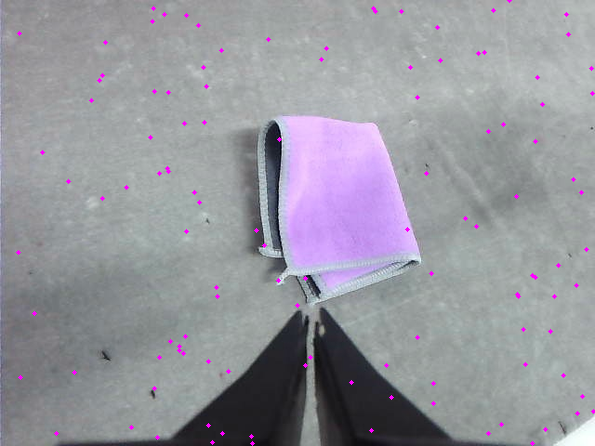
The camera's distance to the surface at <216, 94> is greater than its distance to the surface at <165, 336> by 8 cm.
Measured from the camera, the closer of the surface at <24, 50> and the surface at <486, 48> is the surface at <24, 50>.
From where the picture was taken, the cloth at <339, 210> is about 35 cm away.
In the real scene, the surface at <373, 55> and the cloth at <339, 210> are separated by 20 cm, point to point.
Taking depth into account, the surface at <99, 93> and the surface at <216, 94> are 9 cm apart.
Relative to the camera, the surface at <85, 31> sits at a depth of 35 cm.
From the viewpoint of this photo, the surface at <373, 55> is 45 cm away.
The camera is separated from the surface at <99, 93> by 34 cm.
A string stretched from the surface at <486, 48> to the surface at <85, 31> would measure 43 cm.
